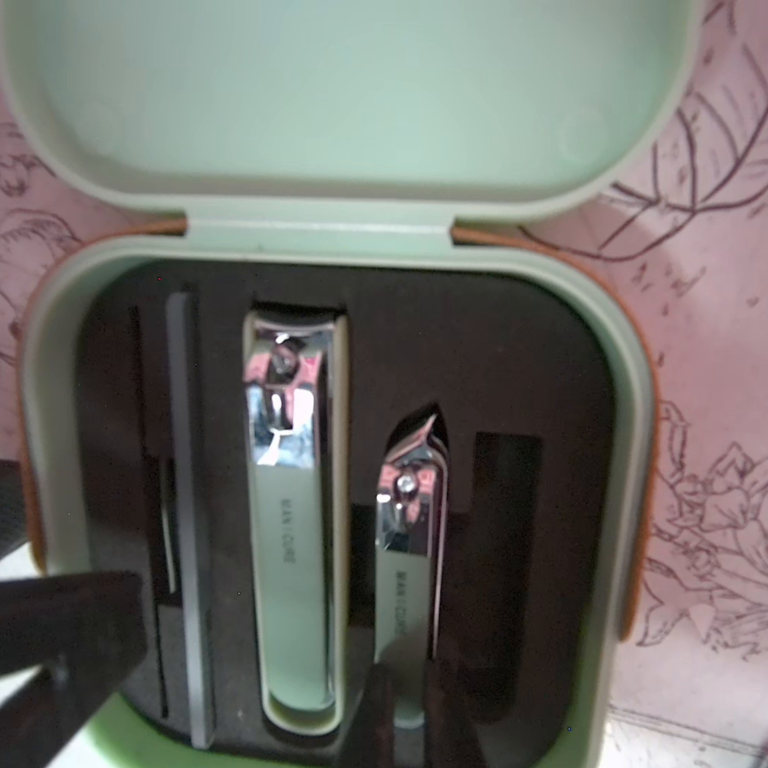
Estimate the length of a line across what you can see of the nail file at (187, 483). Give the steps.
Physical span ≈ 9.0 cm
Endpoints: (176, 292), (204, 748)
Span in the image = √((204 − 176)² + (748 − 292)²) = 457 px
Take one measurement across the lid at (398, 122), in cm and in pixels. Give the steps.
Physical span ≈ 10.6 cm
Endpoints: (16, 122), (667, 122)
Span in the image = 667 − 16 = 651 px
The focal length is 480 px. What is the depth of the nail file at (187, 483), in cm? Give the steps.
Distance = focal length × physical span / span in the image = 480 × 9.0 / 457 = 9.5 cm
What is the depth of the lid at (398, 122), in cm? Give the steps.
Distance = focal length × physical span / span in the image = 480 × 10.6 / 651 = 7.8 cm
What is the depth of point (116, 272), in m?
0.08
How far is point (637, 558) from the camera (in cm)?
7.9
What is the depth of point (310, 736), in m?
0.10
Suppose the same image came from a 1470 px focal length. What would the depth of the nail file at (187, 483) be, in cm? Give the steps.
Distance = focal length × physical span / span in the image = 1470 × 9.0 / 457 = 28.9 cm
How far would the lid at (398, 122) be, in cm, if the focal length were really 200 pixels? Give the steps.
Distance = focal length × physical span / span in the image = 200 × 10.6 / 651 = 3.3 cm
